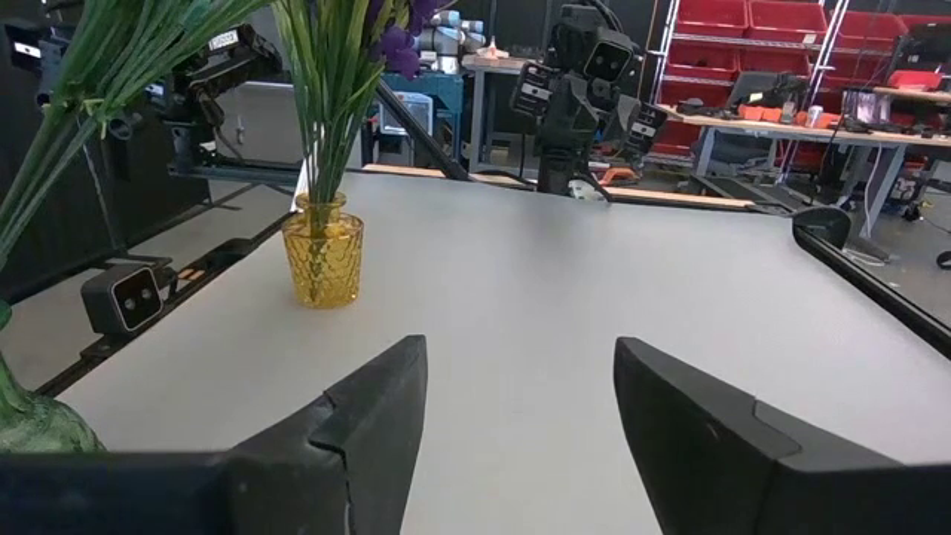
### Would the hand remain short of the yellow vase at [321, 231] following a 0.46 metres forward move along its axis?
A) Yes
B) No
B)

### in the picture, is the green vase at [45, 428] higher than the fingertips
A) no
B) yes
A)

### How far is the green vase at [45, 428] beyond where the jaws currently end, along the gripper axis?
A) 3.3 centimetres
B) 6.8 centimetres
B)

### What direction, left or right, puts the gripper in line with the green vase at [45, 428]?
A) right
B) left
B)

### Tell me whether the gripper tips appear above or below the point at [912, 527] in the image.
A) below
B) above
B)

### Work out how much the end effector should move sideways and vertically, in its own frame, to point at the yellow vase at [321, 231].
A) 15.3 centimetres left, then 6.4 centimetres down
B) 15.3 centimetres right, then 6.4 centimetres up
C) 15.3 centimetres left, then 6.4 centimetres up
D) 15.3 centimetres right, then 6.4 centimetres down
A)

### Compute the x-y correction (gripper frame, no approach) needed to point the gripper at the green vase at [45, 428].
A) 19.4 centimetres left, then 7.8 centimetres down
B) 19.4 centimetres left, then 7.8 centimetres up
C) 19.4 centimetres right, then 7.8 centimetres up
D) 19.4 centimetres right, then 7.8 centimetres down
A)

